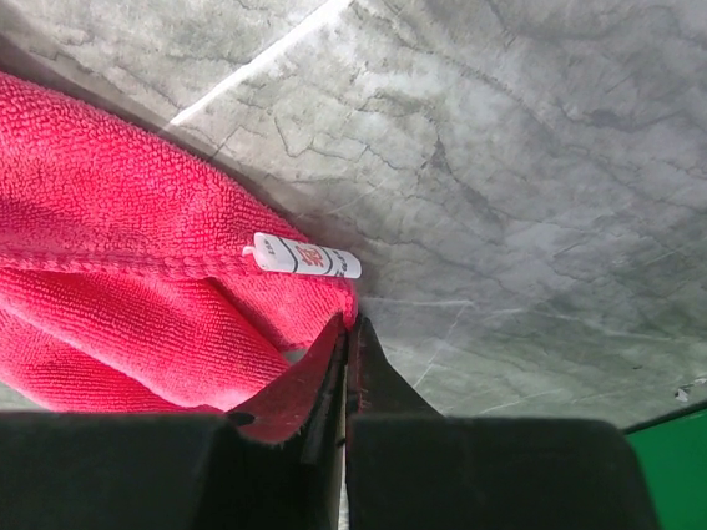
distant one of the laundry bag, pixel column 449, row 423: Not visible
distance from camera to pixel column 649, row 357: 147 mm
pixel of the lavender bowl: No lavender bowl visible
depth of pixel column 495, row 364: 159 mm
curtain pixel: Not in view
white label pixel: column 307, row 258
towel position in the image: column 96, row 256
